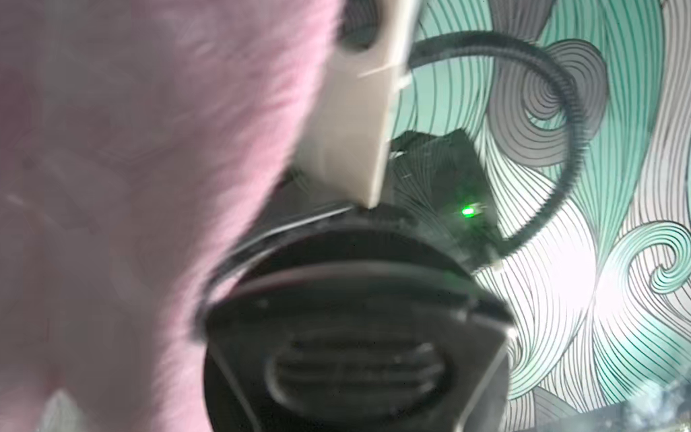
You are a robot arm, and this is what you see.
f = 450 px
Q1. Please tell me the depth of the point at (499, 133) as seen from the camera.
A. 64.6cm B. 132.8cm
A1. A. 64.6cm

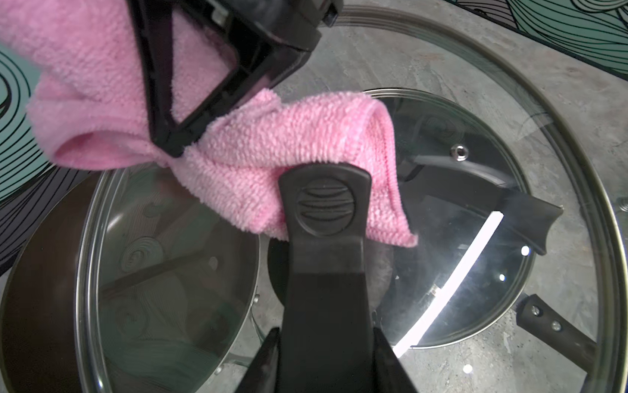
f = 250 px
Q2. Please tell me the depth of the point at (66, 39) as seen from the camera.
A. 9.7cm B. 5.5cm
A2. A. 9.7cm

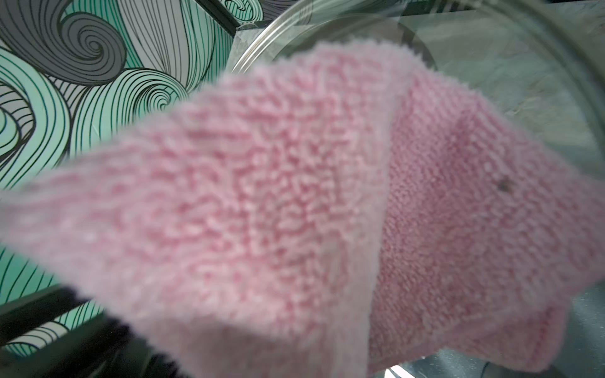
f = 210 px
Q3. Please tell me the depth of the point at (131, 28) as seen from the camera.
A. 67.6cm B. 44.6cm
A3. B. 44.6cm

